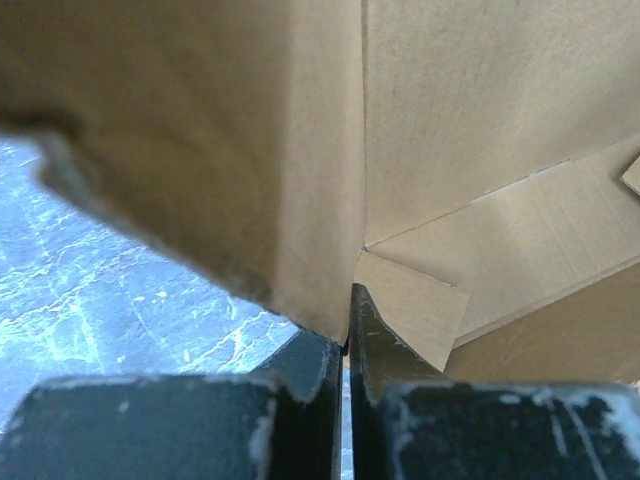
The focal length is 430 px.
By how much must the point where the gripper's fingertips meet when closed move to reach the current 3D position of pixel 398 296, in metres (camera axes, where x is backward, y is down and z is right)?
(-0.052, 0.008, 0.027)

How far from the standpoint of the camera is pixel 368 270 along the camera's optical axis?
7.96 inches

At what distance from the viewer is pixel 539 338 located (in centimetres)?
18.8

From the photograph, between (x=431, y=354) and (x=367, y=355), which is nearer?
(x=367, y=355)

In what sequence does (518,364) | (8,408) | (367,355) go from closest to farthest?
(367,355) → (518,364) → (8,408)

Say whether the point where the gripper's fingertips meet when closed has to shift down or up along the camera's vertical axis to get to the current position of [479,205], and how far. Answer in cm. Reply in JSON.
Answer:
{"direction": "up", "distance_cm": 3.7}

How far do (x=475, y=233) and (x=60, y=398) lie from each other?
0.683ft

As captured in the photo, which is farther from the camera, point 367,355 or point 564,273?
point 564,273

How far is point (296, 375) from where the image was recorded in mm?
77

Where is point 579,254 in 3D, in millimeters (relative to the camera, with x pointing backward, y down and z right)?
(-213, 8, 134)

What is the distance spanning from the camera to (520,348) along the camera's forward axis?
0.620 feet

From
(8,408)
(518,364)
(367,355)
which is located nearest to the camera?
(367,355)

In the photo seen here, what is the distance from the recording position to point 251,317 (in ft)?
0.696

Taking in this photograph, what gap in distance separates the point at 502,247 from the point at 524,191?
3.3cm

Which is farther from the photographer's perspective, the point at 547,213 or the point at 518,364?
the point at 547,213

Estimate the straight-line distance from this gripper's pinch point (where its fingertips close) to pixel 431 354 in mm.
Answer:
68

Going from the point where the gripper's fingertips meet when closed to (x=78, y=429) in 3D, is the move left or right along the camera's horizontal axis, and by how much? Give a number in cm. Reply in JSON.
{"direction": "left", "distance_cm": 2.7}

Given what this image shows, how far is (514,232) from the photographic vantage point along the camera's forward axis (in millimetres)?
216

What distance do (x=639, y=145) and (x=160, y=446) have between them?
27.2 cm

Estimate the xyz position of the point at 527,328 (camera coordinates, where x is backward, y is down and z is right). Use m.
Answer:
(-0.198, 0.042, 0.099)

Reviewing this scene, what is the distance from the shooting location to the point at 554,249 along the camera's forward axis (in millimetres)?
214

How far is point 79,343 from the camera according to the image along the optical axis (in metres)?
0.210

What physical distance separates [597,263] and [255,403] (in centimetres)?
23.2

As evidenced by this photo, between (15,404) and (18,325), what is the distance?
35 mm

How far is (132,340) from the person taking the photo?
210 millimetres

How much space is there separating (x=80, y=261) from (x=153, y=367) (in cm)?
6.3

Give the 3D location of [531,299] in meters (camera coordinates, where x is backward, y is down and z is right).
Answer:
(-0.208, 0.030, 0.106)
